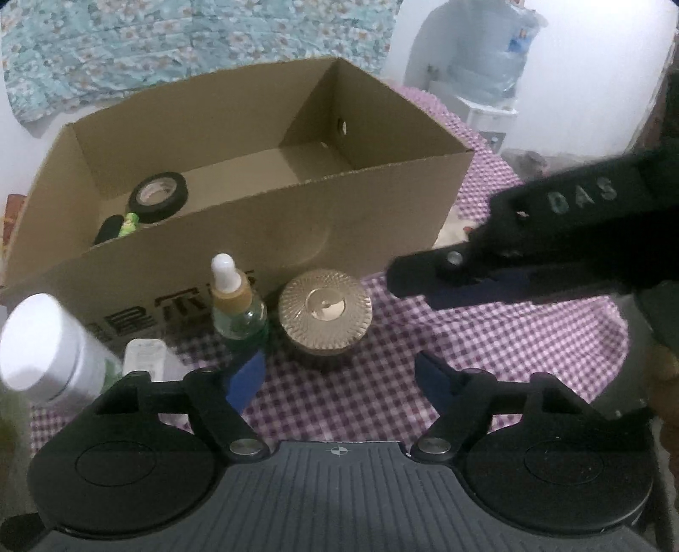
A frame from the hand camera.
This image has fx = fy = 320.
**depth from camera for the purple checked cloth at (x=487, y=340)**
~8.5 inches

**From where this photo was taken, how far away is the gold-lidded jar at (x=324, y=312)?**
~7.0 inches

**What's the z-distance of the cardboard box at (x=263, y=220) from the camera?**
~5.8 inches

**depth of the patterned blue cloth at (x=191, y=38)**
~23.3 inches

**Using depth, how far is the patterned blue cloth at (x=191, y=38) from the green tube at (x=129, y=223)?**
~28.3 inches

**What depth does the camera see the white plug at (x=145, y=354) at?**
~5.7 inches

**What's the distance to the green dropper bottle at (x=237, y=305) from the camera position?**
~5.6 inches

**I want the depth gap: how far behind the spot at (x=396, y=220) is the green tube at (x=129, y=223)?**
~1.5 inches

